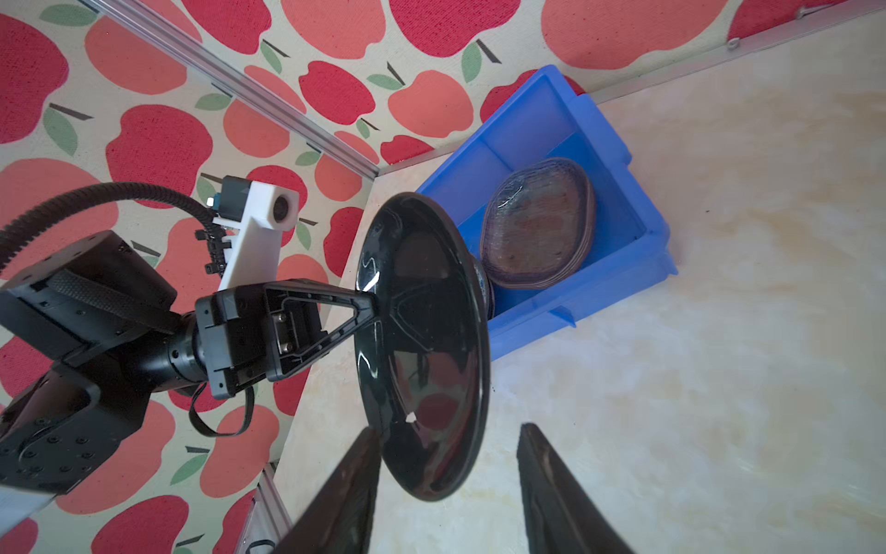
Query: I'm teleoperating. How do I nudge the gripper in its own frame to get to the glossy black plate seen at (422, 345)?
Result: left 1.3 centimetres, then down 3.5 centimetres, then forward 8.3 centimetres
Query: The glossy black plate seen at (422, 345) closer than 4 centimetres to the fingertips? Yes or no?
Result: no
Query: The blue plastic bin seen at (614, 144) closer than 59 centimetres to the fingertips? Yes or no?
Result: yes
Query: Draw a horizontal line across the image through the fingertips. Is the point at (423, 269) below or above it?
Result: above
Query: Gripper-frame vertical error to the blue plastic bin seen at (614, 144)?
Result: up 5.6 centimetres
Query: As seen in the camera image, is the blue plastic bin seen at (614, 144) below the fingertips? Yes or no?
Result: no
